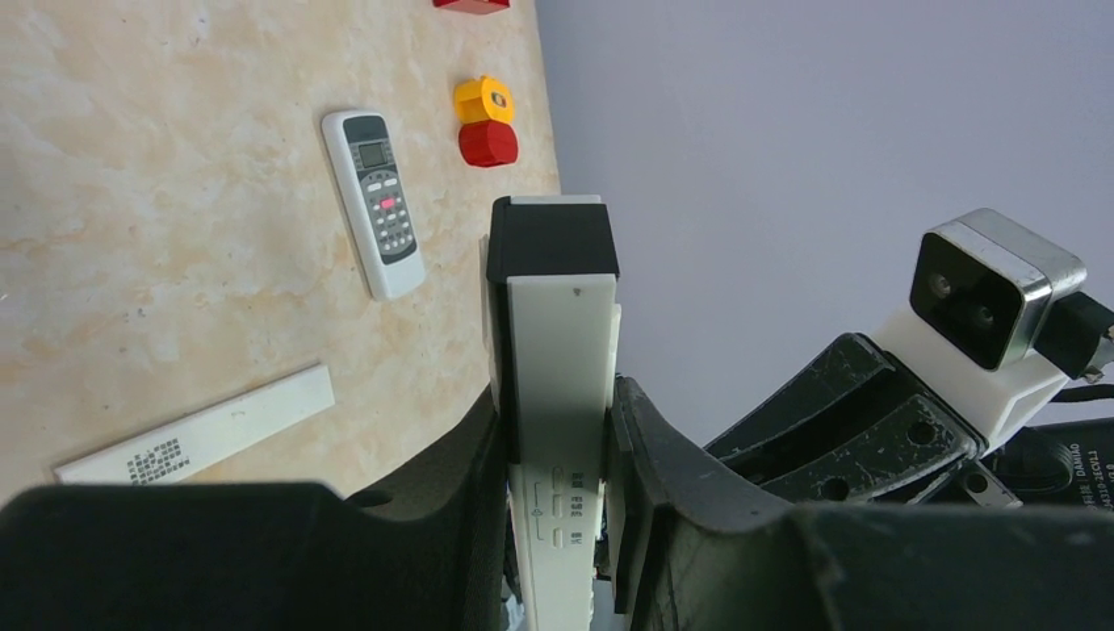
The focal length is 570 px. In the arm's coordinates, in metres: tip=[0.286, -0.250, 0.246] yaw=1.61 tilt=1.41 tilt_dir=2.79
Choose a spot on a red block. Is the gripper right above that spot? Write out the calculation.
Red block: at (489, 141)
Spot straight below the gripper: (61, 419)
Gap right in the picture ≈ 0.264 m
Gap up in the picture ≈ 0.282 m
Picture right, in the arm's axes = (cos(yaw), sin(yaw)) = (cos(1.61), sin(1.61)) = (-0.039, 0.999)
Picture up, in the arm's axes = (-sin(yaw), cos(yaw)) = (-0.999, -0.039)
Move = gap right × picture right + gap up × picture up = 0.264 × (-0.039, 0.999) + 0.282 × (-0.999, -0.039) = (-0.292, 0.253) m
New position = tip + move = (0.286, -0.250) + (-0.292, 0.253) = (-0.006, 0.003) m
Distance to move = √((-0.292)² + 0.253²) = 0.386 m
Lined up (within 0.02 m)? 0.386 ≥ 0.02, so no
